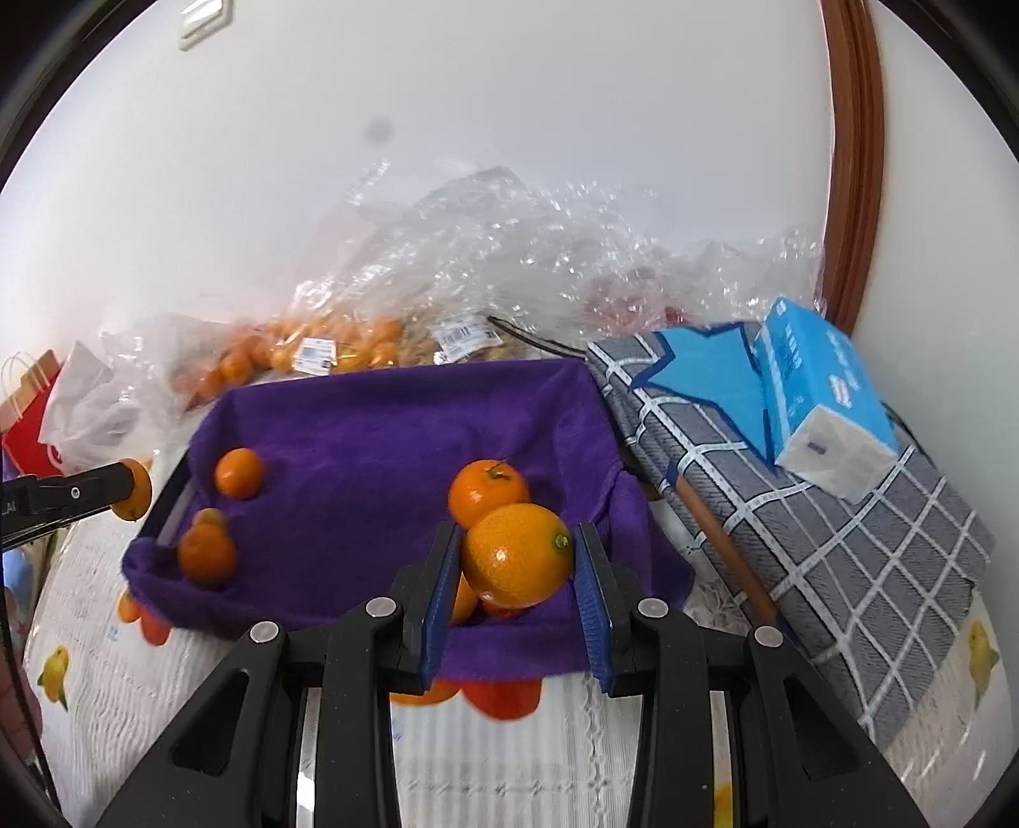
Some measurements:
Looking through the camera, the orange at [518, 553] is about 10.4 cm away.
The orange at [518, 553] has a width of 3.3 cm.
